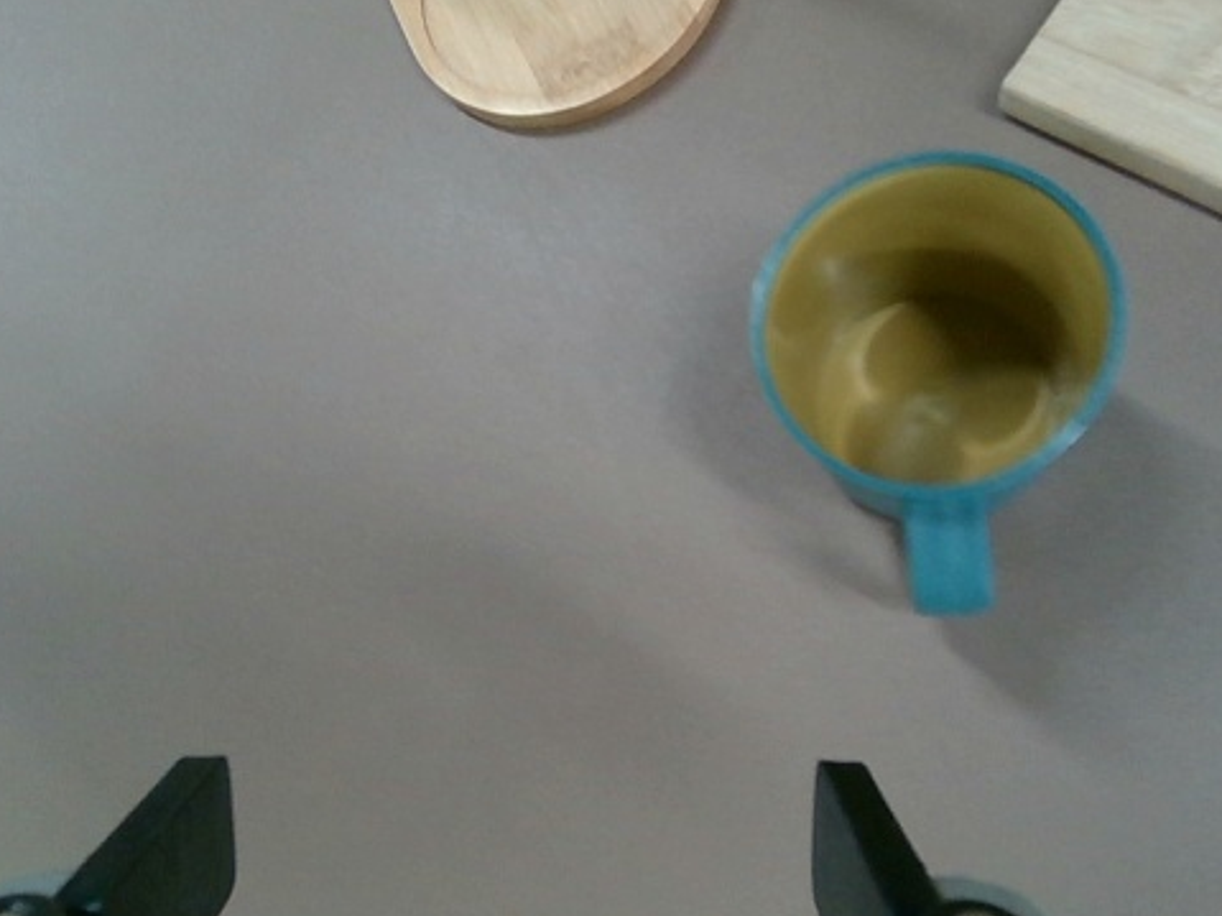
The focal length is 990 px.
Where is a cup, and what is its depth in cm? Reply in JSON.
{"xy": [942, 304], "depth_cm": 31.3}
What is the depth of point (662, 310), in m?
0.355
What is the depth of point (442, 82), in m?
0.396
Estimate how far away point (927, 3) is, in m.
0.344
